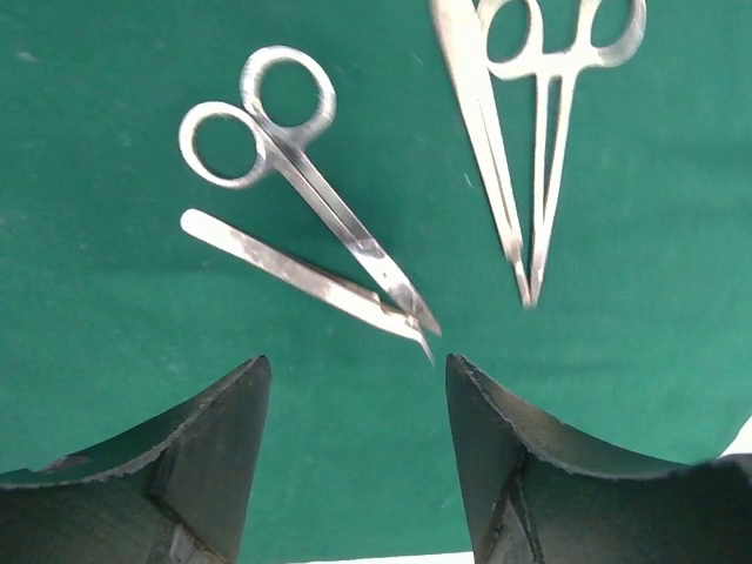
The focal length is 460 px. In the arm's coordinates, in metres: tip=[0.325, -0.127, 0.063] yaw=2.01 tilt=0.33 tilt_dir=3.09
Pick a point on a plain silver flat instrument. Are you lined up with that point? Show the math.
Plain silver flat instrument: at (283, 268)
Where the gripper would land: (343, 283)
Gap right in the picture ≈ -0.023 m
Gap up in the picture ≈ 0.009 m
Picture right, in the arm's axes = (cos(yaw), sin(yaw)) = (cos(2.01), sin(2.01)) = (-0.425, 0.905)
Picture up, in the arm's axes = (-sin(yaw), cos(yaw)) = (-0.905, -0.425)
Move = gap right * picture right + gap up * picture up = -0.023 * (-0.425, 0.905) + 0.009 * (-0.905, -0.425) = (0.002, -0.025) m
Target = tip + move = (0.325, -0.127) + (0.002, -0.025) = (0.327, -0.152) m
Length of the move = sqrt(0.002^2 + (-0.025)^2) = 0.025 m
Lined up (within 0.02 m)? 0.025 >= 0.02, so no
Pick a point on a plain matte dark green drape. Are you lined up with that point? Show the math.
Plain matte dark green drape: at (107, 295)
Where the gripper would land: (343, 283)
Gap right in the picture ≈ -0.090 m
Gap up in the picture ≈ 0.003 m
Picture right, in the arm's axes = (cos(yaw), sin(yaw)) = (cos(2.01), sin(2.01)) = (-0.425, 0.905)
Picture up, in the arm's axes = (-sin(yaw), cos(yaw)) = (-0.905, -0.425)
Move = gap right * picture right + gap up * picture up = -0.090 * (-0.425, 0.905) + 0.003 * (-0.905, -0.425) = (0.036, -0.083) m
Target = tip + move = (0.325, -0.127) + (0.036, -0.083) = (0.361, -0.210) m
Length of the move = sqrt(0.036^2 + (-0.083)^2) = 0.090 m
Lined up (within 0.02 m)? 0.090 >= 0.02, so no
